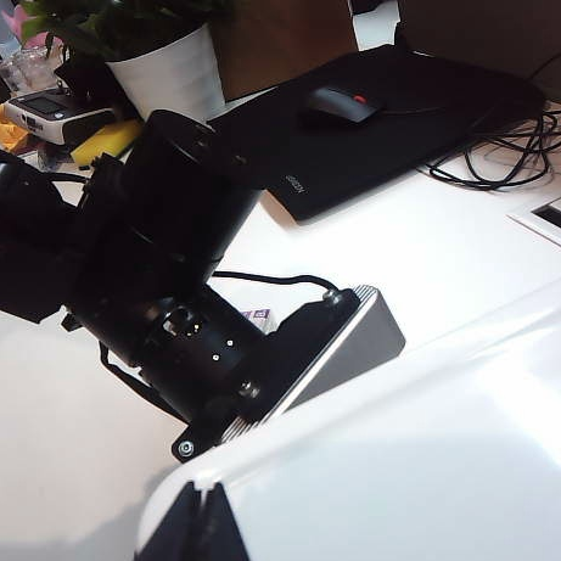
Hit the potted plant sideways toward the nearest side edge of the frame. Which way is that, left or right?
left

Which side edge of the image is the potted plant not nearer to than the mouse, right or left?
right

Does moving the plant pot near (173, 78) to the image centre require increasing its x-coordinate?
yes

